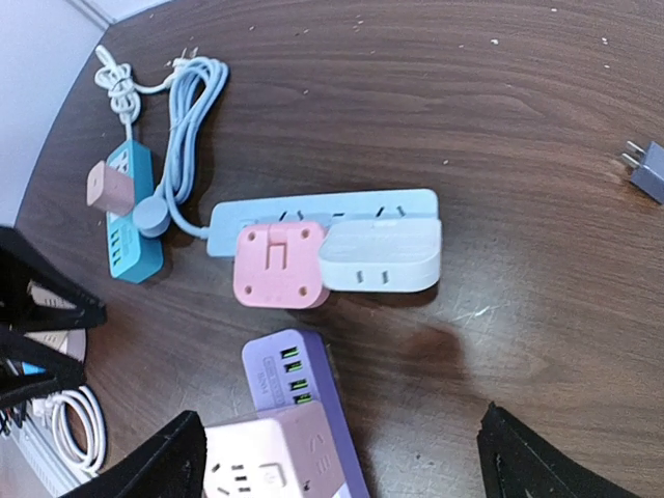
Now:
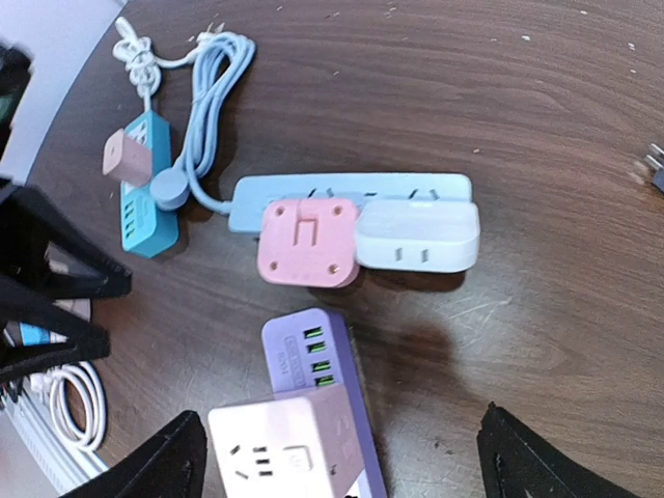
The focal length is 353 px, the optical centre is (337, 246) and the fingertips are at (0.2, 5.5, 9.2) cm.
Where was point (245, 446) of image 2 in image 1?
[224, 464]
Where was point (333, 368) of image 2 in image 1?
[310, 386]
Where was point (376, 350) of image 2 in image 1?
[353, 366]
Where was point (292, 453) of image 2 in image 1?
[266, 471]
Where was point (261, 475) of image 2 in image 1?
[240, 491]
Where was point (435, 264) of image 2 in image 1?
[395, 284]
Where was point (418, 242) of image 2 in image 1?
[377, 264]
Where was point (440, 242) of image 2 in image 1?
[399, 263]
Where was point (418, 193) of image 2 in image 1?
[385, 211]
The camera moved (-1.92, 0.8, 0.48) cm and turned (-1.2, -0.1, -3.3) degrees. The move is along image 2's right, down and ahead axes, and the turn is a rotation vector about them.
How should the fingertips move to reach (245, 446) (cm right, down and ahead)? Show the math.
In image 1: (224, 464)
Lens distortion: too large to triangulate
Depth ≈ 14.8 cm
Right of the camera ≈ -4.4 cm
Down from the camera ≈ 9.7 cm
Offset = (right, down, depth) - fingertips = (-4.4, 9.7, 14.8) - (0.2, 5.5, 9.2) = (-4.6, 4.2, 5.6) cm
Between the fingers? no
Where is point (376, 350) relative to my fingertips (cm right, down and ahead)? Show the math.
In image 1: (353, 366)
Lens distortion: small
Corrected for the turn = (353, 366) rotated by (1.2, 0.1, 3.3) degrees = (347, 359)
Shift in x = 347 - 376 = -29 px
Pixels from centre = 347 - 337 = 10 px
Depth = (focal length · move right - pixels from centre · move ahead) / shift = (353 · (-1.92) - 10 · 0.48) / (-29) = (-677.76 - 4.8) / (-29) = -682.56 / (-29) = 23.5 cm
Right of the camera ≈ 2.7 cm
Down from the camera ≈ 7.1 cm
Offset = (right, down, depth) - fingertips = (2.7, 7.1, 23.5) - (0.2, 5.5, 9.2) = (2.5, 1.6, 14.3) cm
Between the fingers? no
